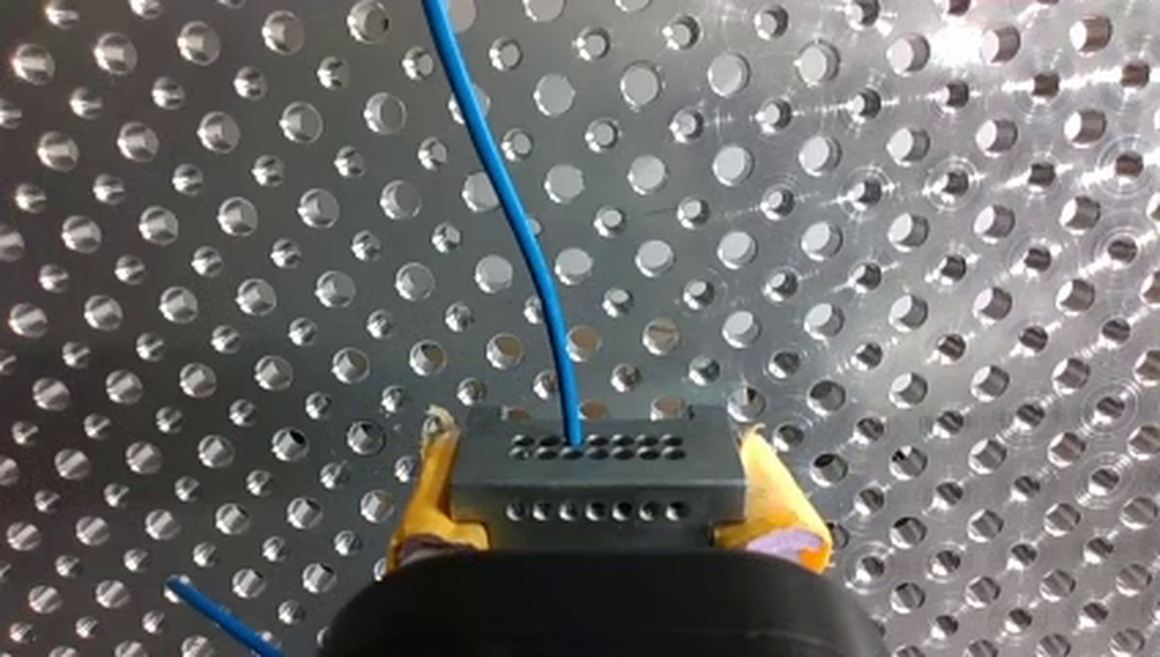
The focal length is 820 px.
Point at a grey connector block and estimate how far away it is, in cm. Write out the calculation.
Location: (638, 491)
Edges: (452, 480), (742, 476)
Span in pixels = √((742 - 452)² + (480 - 476)²) = 290 px
Real span ≈ 4.1 cm
Depth = focal length · real span / span in pixels = 820 · 4.1 / 290 = 11.6 cm
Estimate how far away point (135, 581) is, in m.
0.232
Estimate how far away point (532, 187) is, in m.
0.198
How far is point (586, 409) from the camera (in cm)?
21.4
